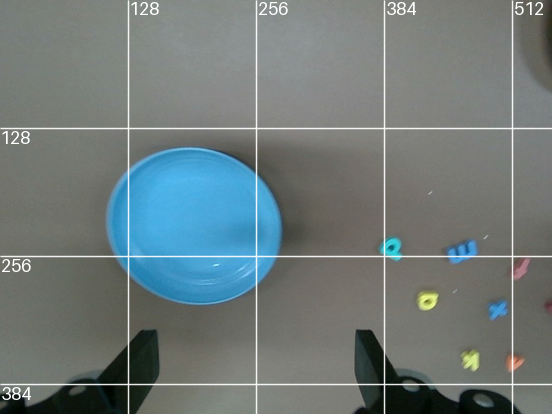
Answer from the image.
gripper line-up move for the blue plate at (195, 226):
left 3.6 in / up 0.9 in
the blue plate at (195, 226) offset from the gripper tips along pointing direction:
9.5 in
